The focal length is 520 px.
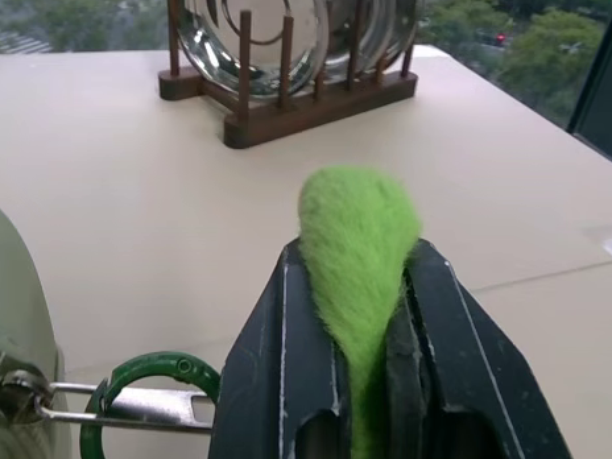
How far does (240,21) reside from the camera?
0.375 m

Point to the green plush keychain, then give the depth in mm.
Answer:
[358, 256], 70 mm

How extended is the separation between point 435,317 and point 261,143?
35.3 centimetres

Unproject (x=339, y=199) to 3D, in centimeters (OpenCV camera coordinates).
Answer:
(0.5, -0.4, 7.7)

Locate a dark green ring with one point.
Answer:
(145, 426)

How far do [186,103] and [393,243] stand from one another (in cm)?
39.8

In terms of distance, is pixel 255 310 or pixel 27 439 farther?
pixel 27 439

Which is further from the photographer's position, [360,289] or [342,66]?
[342,66]

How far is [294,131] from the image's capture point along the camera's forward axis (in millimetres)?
423

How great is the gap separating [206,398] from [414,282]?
0.170 feet

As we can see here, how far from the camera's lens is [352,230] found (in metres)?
0.072

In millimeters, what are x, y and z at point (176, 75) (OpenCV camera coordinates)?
(-110, -131, 431)

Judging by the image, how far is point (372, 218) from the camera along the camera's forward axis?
74mm

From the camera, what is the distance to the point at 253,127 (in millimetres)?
394

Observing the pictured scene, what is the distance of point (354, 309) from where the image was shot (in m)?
0.065

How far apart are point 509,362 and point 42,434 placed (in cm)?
8.6

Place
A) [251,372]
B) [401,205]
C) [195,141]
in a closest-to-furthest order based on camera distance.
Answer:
[251,372], [401,205], [195,141]

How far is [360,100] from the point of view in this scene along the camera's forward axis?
1.505 feet

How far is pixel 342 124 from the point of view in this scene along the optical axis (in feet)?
1.459
